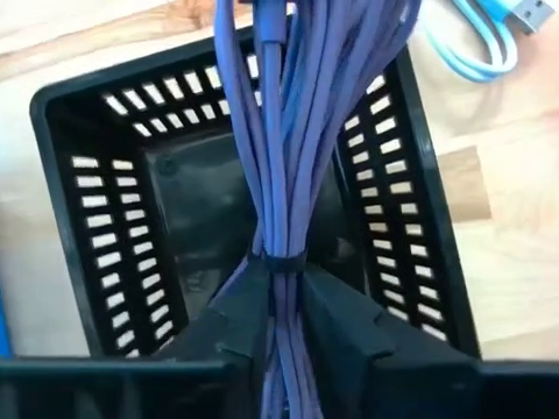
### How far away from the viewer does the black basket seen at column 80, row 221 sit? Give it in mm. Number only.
113

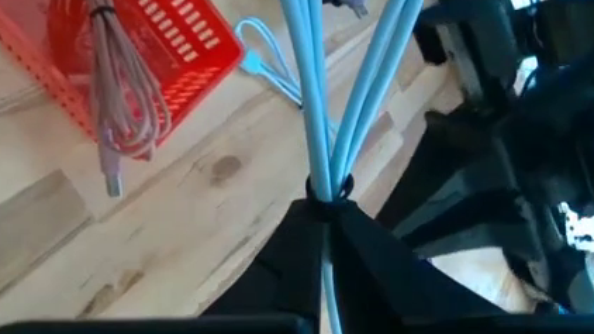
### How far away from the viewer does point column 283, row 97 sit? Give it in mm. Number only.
405

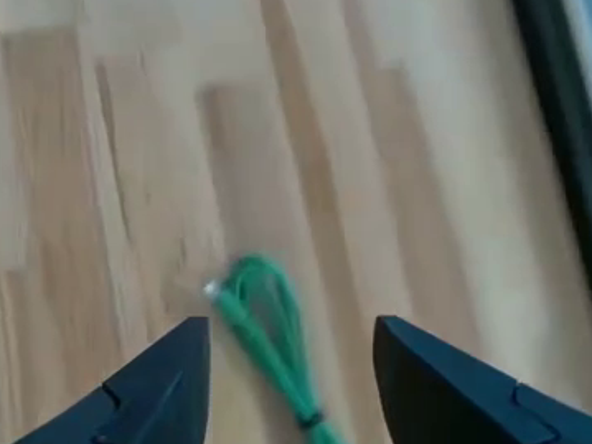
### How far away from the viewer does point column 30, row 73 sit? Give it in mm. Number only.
260

